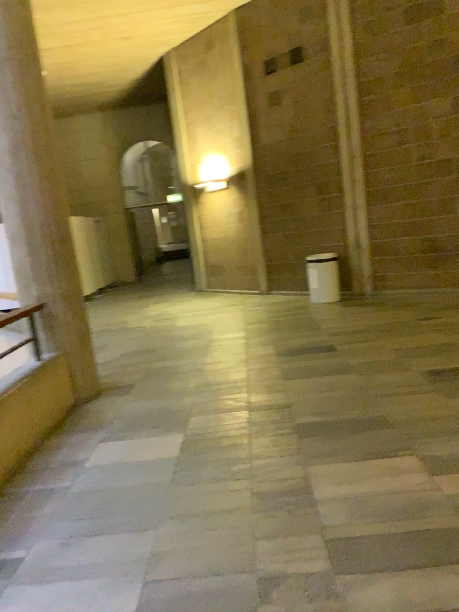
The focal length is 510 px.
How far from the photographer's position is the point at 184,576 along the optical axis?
2.07 metres

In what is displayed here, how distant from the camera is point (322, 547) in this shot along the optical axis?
7.00ft

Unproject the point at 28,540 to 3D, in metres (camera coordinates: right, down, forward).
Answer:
(-0.97, 1.17, 2.48)

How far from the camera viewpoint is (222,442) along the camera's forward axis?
10.8 ft

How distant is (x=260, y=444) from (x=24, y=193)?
2692 mm

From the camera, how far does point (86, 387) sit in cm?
450

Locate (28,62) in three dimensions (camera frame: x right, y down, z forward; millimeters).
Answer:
(-1623, -1927, 4145)

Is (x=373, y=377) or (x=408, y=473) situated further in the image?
(x=373, y=377)

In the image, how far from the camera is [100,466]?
3.18 meters

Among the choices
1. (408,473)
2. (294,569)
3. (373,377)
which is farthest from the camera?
(373,377)

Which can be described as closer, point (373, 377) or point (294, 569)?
point (294, 569)

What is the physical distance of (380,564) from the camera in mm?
1996

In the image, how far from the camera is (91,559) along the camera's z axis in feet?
7.43

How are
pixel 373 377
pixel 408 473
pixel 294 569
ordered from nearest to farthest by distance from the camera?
pixel 294 569 < pixel 408 473 < pixel 373 377

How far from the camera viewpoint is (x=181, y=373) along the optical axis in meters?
4.89

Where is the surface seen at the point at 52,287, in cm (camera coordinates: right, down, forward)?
(-148, -10, 429)

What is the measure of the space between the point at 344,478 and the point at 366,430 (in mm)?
595

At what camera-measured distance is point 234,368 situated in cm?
483

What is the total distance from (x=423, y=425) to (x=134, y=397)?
93.8 inches

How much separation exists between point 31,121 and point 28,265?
3.77ft

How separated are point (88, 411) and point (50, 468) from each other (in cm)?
98

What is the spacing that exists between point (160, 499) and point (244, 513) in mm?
495
